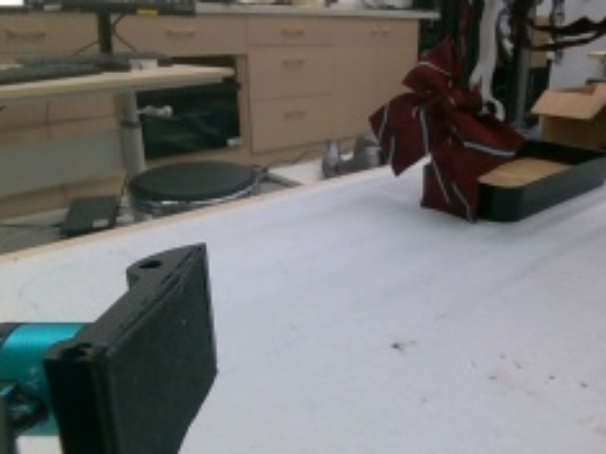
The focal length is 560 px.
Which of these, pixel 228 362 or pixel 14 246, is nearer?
pixel 228 362

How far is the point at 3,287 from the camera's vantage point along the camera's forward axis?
0.357 metres

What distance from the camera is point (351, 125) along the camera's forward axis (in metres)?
3.349

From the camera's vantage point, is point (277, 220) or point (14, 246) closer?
point (277, 220)

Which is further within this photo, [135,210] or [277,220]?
[135,210]

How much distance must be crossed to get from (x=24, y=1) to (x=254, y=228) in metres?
1.529

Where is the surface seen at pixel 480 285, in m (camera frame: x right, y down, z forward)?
(0.111, 0.036, 0.337)

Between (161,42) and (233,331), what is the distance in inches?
99.79

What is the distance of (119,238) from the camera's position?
42.8 cm

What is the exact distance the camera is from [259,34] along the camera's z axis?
2.867 meters

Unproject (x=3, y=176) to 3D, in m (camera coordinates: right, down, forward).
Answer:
(-0.873, -0.145, 1.757)

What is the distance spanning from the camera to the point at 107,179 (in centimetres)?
245.5

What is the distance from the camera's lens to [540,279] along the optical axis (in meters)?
0.342

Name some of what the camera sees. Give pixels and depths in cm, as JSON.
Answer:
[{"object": "red striped cloth", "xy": [449, 138], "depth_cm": 43.5}]

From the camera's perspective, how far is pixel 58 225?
231.2 cm

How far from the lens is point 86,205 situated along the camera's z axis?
2.360m

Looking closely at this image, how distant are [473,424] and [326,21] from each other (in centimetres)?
308.6

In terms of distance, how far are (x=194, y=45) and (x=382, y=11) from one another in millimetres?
1192
